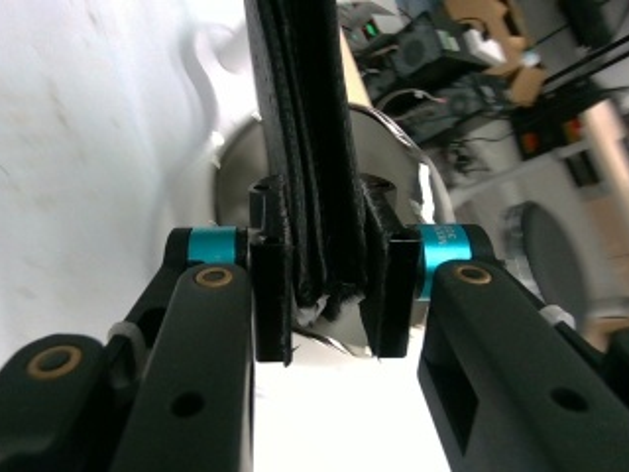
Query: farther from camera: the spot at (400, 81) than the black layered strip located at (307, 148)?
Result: Yep
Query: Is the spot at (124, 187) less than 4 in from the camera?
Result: Nope
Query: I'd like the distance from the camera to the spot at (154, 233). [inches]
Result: About 9.0 in
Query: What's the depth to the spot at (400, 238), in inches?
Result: About 3.5 in
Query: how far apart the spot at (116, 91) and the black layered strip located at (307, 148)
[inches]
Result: About 8.0 in
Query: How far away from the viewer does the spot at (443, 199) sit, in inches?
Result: About 8.4 in
